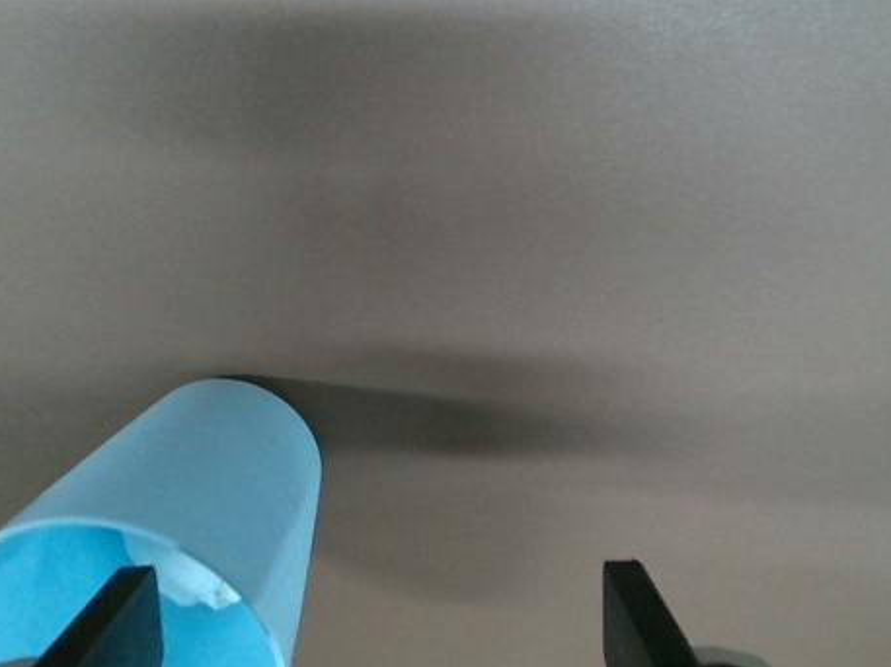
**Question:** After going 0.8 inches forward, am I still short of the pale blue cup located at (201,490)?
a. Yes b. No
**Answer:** b.

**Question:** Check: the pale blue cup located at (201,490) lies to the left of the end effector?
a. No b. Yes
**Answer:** b.

